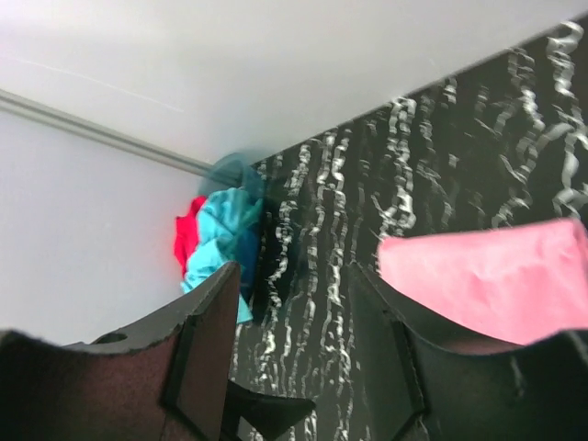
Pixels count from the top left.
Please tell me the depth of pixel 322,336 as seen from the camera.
0.580 m
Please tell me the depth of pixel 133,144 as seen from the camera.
0.831 m
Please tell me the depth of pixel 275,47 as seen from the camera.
0.487 m
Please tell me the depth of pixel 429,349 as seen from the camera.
0.063 m
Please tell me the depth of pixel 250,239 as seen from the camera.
0.768 m
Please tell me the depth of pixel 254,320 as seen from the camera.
0.743 m
